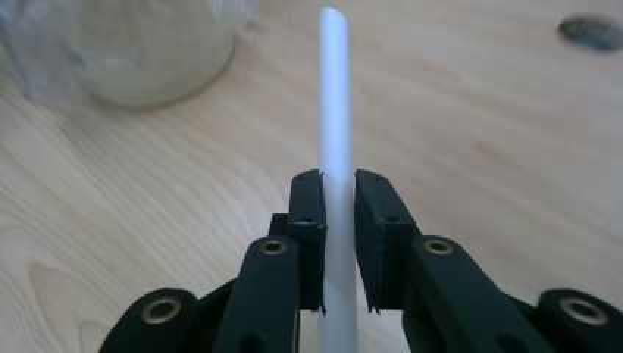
the surface at <557, 236> observed depth	17 centimeters
the surface at <221, 116> observed depth	24 centimeters
the surface at <124, 175> observed depth	22 centimeters
the surface at <529, 68> observed depth	24 centimeters
